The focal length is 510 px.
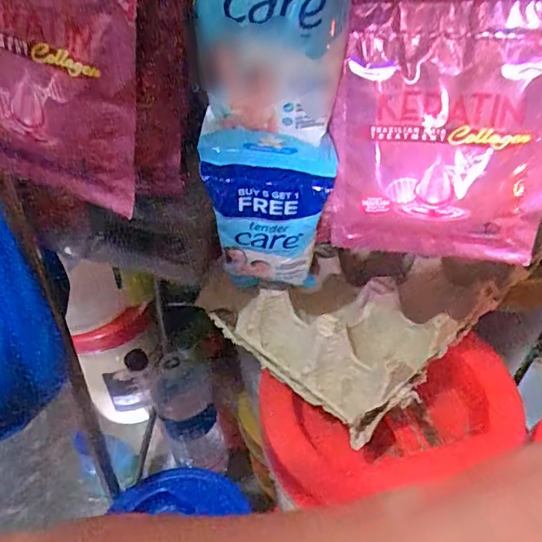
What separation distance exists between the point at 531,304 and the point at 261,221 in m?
0.293

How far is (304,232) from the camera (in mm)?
250

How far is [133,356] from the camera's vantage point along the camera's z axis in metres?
0.752

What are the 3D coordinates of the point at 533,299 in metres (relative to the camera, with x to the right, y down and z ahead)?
(0.218, 0.023, 0.425)

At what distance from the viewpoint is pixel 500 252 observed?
0.225m

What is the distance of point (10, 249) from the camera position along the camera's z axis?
1.036 feet

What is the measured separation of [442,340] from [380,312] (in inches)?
1.55

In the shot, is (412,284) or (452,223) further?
(412,284)

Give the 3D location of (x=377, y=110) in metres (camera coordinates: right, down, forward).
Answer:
(0.040, -0.061, 0.194)

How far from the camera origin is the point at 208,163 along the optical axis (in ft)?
0.722

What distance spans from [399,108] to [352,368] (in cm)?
15.1

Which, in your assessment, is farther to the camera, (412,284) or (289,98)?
(412,284)

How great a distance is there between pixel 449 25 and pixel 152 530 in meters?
0.228

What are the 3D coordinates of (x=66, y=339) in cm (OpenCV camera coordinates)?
(-16.0, 5.4, 40.1)

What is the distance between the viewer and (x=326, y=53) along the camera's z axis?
0.176 m

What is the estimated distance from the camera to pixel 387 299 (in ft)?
1.008

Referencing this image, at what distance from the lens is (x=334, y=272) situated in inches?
13.35

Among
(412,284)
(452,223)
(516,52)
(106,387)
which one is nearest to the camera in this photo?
(516,52)

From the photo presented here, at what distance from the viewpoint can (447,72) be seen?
180mm

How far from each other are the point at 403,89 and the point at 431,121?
0.65 inches

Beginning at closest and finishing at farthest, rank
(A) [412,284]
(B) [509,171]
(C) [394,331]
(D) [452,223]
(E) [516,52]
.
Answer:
(E) [516,52] < (B) [509,171] < (D) [452,223] < (C) [394,331] < (A) [412,284]

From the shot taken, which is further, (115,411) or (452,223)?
(115,411)

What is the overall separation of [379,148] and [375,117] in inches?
0.51
